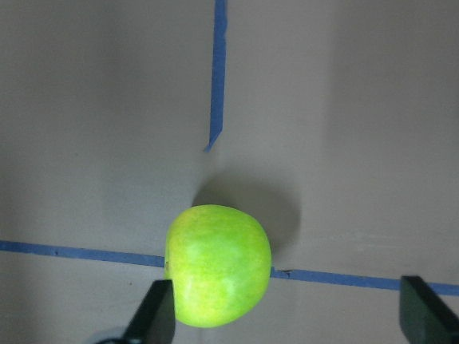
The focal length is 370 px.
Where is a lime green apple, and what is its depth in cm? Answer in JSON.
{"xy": [217, 250], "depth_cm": 23.3}
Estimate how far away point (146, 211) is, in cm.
28.0
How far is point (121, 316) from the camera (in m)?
0.304
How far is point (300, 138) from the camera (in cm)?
25.6
